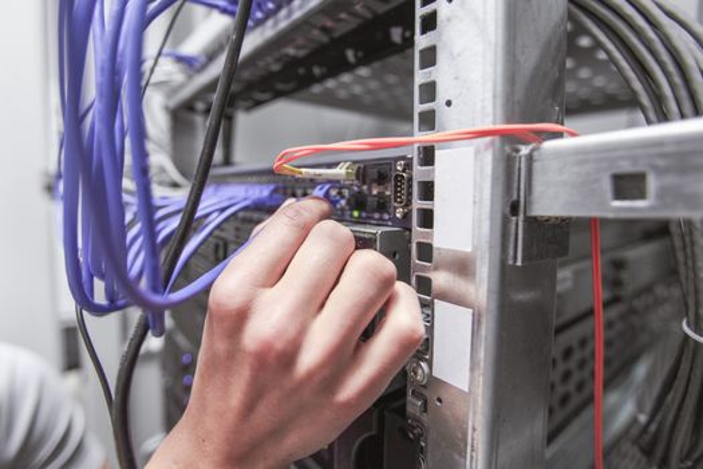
Input: From this vantage point, how far off is the point at (x=457, y=62)?
Options: 0.761 metres | 0.312 metres | 0.487 metres | 0.200 metres
Output: 0.200 metres
Input: Compare the depth of the point at (x=409, y=176) and the metal bracket @ (x=533, y=228). Which is farther?
Options: the metal bracket @ (x=533, y=228) | the point at (x=409, y=176)
Output: the point at (x=409, y=176)
Input: Depth-wise, the point at (x=376, y=174) or the white label sticker @ (x=454, y=198): which comes first?
Options: the white label sticker @ (x=454, y=198) | the point at (x=376, y=174)
Output: the white label sticker @ (x=454, y=198)
Input: What's the spatial distance between the white label sticker @ (x=454, y=198) and the metal bracket @ (x=533, y=228)?
Options: 0.012 metres | 0.036 metres | 0.021 metres
Output: 0.036 metres
Input: What's the distance from my viewpoint to the point at (x=510, y=239)?
Options: 0.192 metres | 0.030 metres | 0.104 metres | 0.056 metres
Output: 0.192 metres
Input: what's the real distance the point at (x=409, y=176) to the point at (x=376, y=174)
Options: 0.010 metres | 0.005 metres | 0.021 metres | 0.044 metres
Output: 0.021 metres
Input: what is distance between the point at (x=510, y=239) and the point at (x=457, y=62)
Options: 0.138 metres | 0.049 metres | 0.082 metres | 0.029 metres
Output: 0.082 metres
